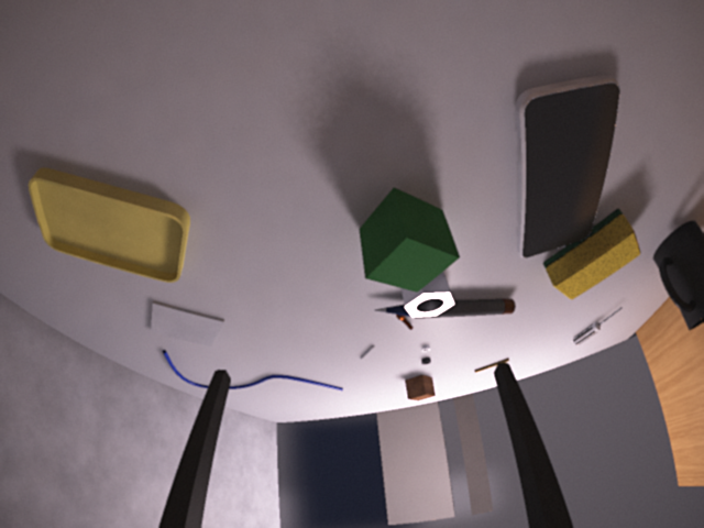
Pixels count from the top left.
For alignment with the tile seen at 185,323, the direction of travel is left.
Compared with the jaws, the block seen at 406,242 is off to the right.
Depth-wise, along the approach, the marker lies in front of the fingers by 0.139 m.
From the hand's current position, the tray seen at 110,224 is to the left.
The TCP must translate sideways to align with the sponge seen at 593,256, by 0.200 m to the right.
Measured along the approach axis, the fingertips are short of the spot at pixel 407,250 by 0.074 m.
